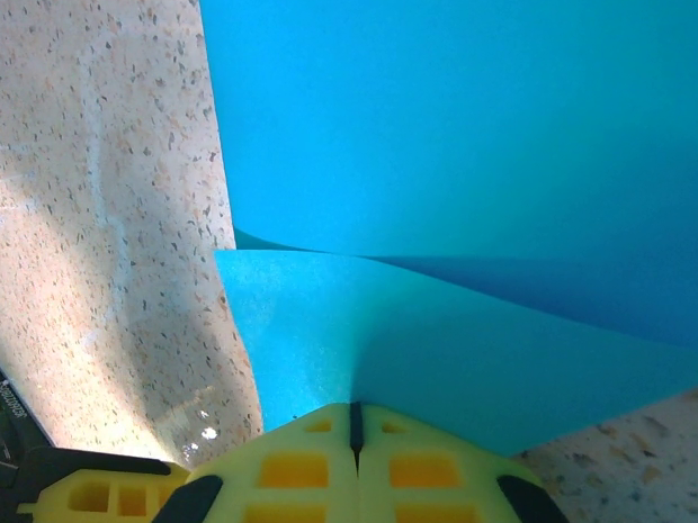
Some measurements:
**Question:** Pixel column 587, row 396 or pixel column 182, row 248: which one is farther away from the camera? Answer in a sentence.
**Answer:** Comparing pixel column 587, row 396 with pixel column 182, row 248, the object at greater depth is pixel column 182, row 248.

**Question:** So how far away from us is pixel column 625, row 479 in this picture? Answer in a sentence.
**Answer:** In this image, the depth of pixel column 625, row 479 is roughly 6.2cm.

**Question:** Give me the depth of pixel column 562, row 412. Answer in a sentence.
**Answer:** Judging by eye, pixel column 562, row 412 is 6.5cm from the camera.

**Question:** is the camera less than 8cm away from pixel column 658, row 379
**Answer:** Yes

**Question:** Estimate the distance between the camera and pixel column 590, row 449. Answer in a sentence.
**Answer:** The estimated depth of pixel column 590, row 449 from the camera is 6.4cm.

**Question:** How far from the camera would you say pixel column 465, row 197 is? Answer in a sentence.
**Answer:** From the lens, pixel column 465, row 197 is about 6.6cm away.

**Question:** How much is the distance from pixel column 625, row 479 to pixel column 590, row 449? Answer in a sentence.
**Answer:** Taking depth into account, pixel column 625, row 479 and pixel column 590, row 449 are 0.6cm apart.

